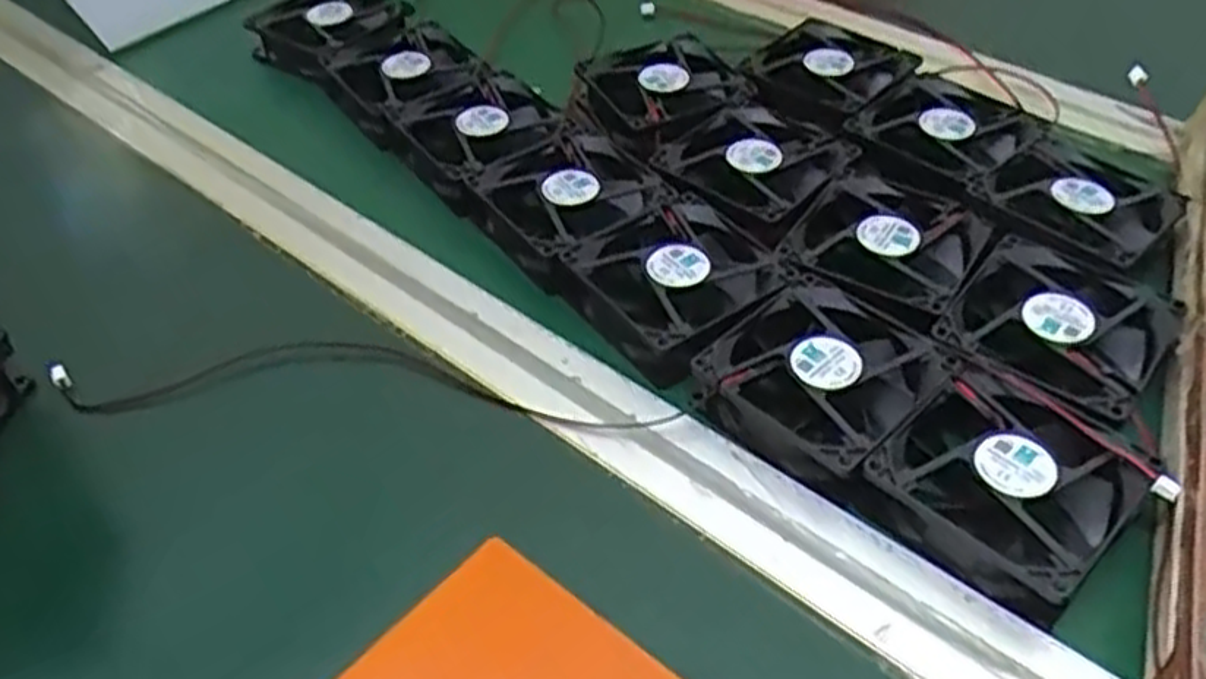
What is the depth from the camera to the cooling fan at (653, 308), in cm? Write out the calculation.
Edge pixels: (605, 340), (729, 223)
Real size across the view ≈ 7.8 cm
Size in the image = √((729 − 605)² + (340 − 223)²) = 170 px
Focal length ≈ 980 px
Depth = focal length × real size ÷ size in the image = 980 × 7.8 ÷ 170 = 45.0 cm
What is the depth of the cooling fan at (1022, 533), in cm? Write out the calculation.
Edge pixels: (912, 417), (1104, 554)
Real size across the view ≈ 8.8 cm
Size in the image = √((1104 − 912)² + (554 − 417)²) = 236 px
Depth = focal length × real size ÷ size in the image = 980 × 8.8 ÷ 236 = 36.5 cm
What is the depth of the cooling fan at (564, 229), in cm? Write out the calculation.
Edge pixels: (499, 248), (620, 148)
Real size across the view ≈ 8.0 cm
Size in the image = √((620 − 499)² + (248 − 148)²) = 157 px
Depth = focal length × real size ÷ size in the image = 980 × 8.0 ÷ 157 = 49.9 cm
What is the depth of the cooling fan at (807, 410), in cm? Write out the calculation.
Edge pixels: (857, 297), (725, 429)
Real size across the view ≈ 7.7 cm
Size in the image = √((857 − 725)² + (429 − 297)²) = 187 px
Depth = focal length × real size ÷ size in the image = 980 × 7.7 ÷ 187 = 40.4 cm
